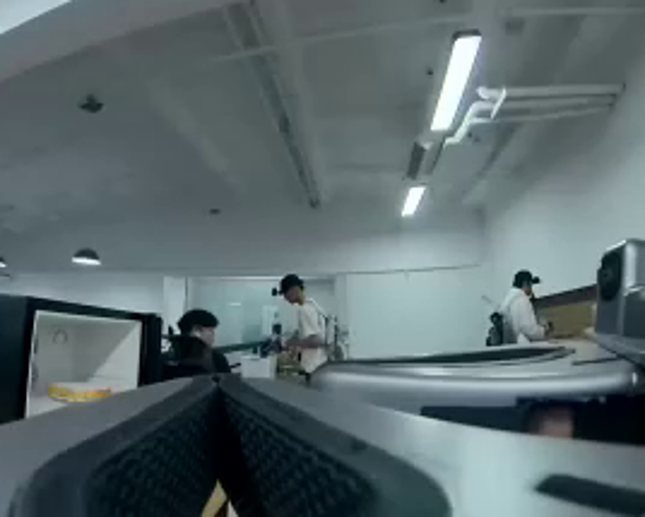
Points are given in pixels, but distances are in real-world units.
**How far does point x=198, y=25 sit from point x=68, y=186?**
They're about 337 cm apart.

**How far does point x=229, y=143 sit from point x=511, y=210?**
They're about 401 cm apart.

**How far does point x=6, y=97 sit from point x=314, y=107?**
They're about 313 cm apart.

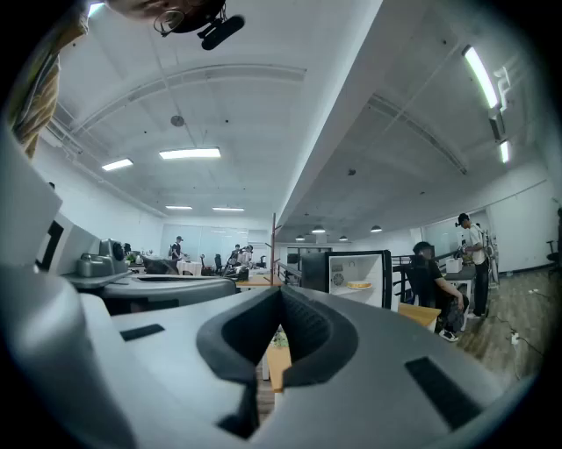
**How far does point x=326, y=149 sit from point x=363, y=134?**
They're about 184 cm apart.

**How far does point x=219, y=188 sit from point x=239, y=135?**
They're about 240 cm apart.

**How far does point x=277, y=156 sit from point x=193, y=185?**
They're about 311 cm apart.

